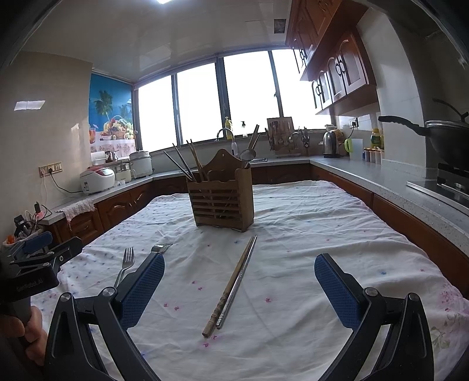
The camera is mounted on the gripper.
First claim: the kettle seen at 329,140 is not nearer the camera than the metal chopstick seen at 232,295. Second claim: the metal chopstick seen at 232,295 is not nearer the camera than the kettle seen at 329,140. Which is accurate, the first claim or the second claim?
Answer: The first claim.
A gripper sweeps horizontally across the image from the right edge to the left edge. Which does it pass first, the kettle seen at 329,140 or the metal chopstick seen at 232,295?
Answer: The kettle.
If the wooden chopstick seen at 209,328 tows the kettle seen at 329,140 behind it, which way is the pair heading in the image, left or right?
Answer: Left.
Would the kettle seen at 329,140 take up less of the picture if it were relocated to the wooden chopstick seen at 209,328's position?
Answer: No.
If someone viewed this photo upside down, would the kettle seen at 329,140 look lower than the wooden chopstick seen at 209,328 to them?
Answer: Yes.
